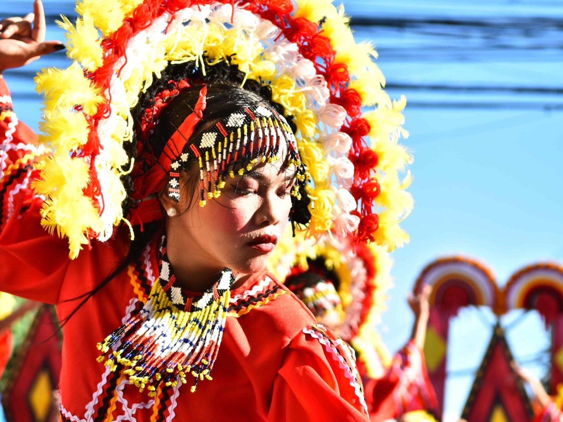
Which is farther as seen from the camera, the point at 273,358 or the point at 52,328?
the point at 52,328

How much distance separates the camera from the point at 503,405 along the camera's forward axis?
1132 cm

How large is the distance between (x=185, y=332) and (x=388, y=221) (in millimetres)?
803

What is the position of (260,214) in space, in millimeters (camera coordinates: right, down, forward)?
(-46, 7, 3330)

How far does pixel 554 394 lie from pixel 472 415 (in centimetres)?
66

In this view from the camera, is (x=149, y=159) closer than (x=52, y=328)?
Yes

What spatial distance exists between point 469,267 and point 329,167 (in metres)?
7.95

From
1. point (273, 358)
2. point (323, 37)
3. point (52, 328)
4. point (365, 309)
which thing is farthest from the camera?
point (52, 328)

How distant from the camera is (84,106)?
3.27 m

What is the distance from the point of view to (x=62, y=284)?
3750 mm

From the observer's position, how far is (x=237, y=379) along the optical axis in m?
3.41

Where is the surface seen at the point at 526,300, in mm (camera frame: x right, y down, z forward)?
(1935, 704, 11768)

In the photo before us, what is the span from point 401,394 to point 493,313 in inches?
171

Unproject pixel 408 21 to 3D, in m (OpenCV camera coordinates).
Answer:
(0.88, -1.32, 10.36)

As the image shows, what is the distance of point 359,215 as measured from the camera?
415cm

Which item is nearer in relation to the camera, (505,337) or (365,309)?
(365,309)

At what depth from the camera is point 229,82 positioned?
12.6 ft

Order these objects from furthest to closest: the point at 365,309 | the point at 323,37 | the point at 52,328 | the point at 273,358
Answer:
the point at 52,328
the point at 365,309
the point at 323,37
the point at 273,358

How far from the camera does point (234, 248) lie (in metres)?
3.32

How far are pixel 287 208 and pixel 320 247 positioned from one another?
14.7ft

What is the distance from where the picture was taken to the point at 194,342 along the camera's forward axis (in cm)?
345

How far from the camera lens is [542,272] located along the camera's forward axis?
39.0 feet

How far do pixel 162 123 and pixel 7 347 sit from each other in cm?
608
